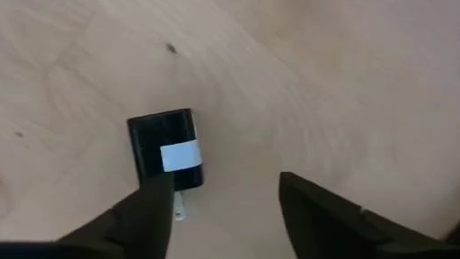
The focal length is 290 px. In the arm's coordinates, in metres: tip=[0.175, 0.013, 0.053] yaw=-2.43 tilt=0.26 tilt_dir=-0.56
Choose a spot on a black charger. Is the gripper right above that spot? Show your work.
Black charger: at (167, 150)
Spot straight below the gripper: (224, 153)
Gap right in the image ≈ -0.028 m
Gap up in the image ≈ 0.008 m
Image right, in the arm's axes = (cos(yaw), sin(yaw)) = (cos(-2.43), sin(-2.43)) = (-0.757, -0.653)
Image up, in the arm's axes = (-sin(yaw), cos(yaw)) = (0.653, -0.757)
Move = gap right × image right + gap up × image up = -0.028 × (-0.757, -0.653) + 0.008 × (0.653, -0.757) = (0.026, 0.012) m
Target = tip + move = (0.175, 0.013) + (0.026, 0.012) = (0.201, 0.025) m
Distance to move = √(0.026² + 0.012²) = 0.029 m
Lined up (within 0.02 m)? 0.029 ≥ 0.02, so no
